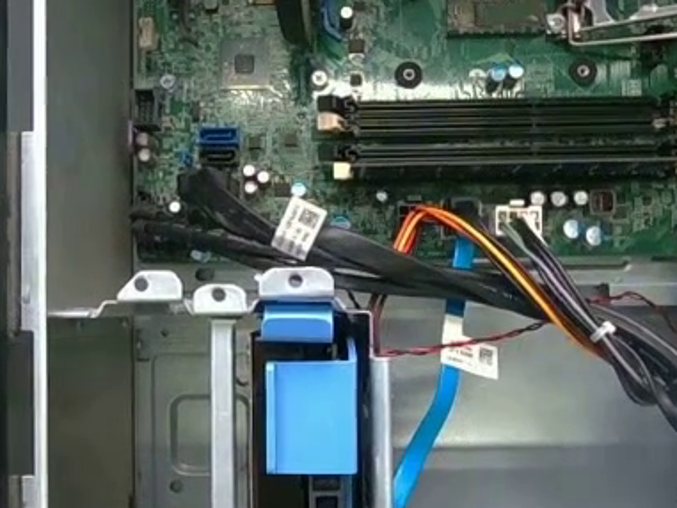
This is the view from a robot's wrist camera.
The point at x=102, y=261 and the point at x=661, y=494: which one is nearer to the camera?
point at x=102, y=261
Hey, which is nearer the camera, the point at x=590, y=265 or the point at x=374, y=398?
point at x=374, y=398
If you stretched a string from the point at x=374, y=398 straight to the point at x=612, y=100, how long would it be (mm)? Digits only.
197
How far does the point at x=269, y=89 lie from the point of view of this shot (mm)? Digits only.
309
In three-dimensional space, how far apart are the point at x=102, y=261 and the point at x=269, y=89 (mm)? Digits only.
118
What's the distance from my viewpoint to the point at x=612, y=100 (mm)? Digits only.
305
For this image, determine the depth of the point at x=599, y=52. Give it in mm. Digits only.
313
